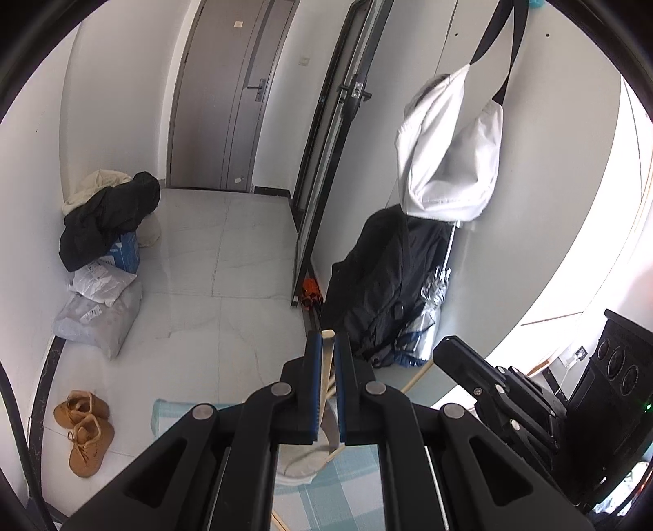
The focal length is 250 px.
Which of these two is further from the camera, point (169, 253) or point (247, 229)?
point (247, 229)

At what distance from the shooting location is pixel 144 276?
106.3 centimetres

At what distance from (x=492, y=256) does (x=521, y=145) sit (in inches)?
8.54

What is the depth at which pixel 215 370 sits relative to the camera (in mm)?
837

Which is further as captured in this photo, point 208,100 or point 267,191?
point 267,191

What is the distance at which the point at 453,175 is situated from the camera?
0.370 metres

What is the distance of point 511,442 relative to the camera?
7.5 cm

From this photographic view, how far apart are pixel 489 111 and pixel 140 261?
1.591m

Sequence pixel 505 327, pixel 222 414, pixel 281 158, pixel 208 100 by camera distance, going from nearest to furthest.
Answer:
1. pixel 222 414
2. pixel 505 327
3. pixel 208 100
4. pixel 281 158

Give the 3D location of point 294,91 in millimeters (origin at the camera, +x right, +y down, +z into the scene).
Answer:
(-269, -1595, 1702)

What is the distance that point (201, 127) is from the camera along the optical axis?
1710 mm

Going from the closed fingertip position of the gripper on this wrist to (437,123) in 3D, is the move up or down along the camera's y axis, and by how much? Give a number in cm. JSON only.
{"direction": "up", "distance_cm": 28.3}

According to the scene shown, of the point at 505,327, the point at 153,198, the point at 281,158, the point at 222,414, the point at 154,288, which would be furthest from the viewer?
the point at 281,158

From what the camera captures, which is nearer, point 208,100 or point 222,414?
point 222,414

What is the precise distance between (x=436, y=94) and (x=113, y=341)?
3.826ft

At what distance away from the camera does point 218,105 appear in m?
1.625

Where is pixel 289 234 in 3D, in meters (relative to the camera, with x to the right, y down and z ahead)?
(-0.266, -0.321, 1.788)

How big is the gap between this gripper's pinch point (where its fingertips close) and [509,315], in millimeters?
378

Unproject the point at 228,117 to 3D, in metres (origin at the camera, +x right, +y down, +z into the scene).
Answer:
(-0.837, -1.387, 1.723)

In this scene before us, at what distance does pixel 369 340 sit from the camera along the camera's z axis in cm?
54.1

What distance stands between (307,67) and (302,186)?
1105 millimetres

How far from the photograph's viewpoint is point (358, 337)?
0.552 meters

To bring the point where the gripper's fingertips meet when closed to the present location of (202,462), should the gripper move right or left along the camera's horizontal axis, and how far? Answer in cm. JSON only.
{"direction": "left", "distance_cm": 3.2}

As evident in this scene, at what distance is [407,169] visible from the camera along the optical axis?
363 millimetres

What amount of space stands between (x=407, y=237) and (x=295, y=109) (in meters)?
1.994

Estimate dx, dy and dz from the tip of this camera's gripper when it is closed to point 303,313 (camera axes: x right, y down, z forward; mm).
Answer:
(-110, 132, 1070)

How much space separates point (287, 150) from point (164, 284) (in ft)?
5.285
